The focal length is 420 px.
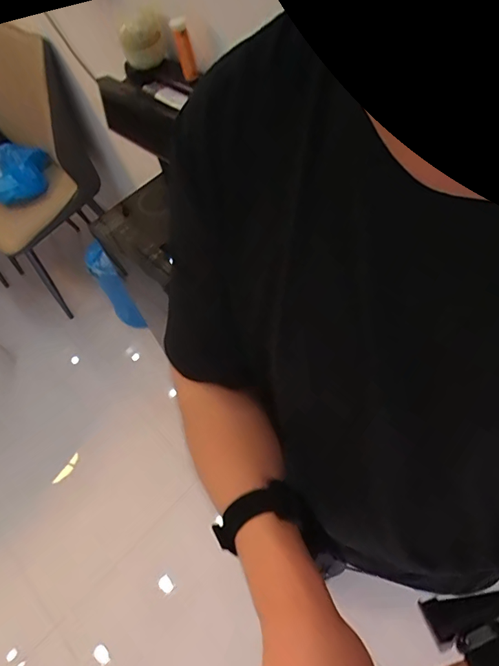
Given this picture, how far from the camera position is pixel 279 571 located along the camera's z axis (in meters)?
0.30

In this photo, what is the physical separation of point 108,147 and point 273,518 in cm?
162.9

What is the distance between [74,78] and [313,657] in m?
1.58

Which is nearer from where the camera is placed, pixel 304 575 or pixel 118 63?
pixel 304 575

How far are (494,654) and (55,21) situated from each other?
1.54 m

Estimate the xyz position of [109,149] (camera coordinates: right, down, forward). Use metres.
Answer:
(-0.532, -0.697, 1.591)

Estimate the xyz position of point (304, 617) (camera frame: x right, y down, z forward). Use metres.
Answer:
(0.037, 0.191, 0.281)

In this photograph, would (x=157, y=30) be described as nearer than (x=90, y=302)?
Yes

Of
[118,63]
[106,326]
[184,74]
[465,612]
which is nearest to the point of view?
[465,612]

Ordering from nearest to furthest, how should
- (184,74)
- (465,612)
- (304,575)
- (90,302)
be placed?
(304,575) < (465,612) < (184,74) < (90,302)

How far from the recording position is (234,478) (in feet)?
1.20

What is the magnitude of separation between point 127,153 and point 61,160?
0.22m

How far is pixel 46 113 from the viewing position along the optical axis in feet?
5.17

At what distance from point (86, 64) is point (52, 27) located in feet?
0.36

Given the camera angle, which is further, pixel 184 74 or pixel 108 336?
pixel 108 336

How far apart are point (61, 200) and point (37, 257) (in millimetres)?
368

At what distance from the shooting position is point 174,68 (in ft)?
2.73

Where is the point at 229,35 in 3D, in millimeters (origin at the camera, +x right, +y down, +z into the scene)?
(-40, -576, 812)

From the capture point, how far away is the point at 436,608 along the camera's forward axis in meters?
0.37

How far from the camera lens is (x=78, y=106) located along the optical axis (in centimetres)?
140.0

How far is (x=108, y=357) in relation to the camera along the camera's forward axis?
212.3 cm

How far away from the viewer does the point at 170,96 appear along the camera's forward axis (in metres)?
0.80

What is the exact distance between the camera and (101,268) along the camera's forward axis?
4.637ft
